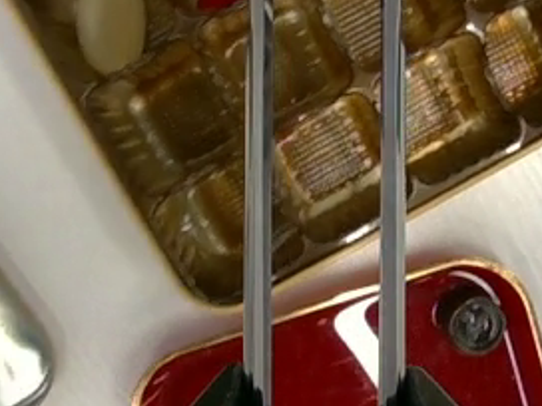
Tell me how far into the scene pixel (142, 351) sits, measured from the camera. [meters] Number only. 0.326
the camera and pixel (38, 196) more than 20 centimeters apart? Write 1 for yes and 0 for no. 1
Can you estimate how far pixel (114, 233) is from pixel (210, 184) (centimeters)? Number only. 4.5
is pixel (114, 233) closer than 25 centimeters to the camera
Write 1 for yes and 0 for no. 0
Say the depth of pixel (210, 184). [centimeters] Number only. 31.4
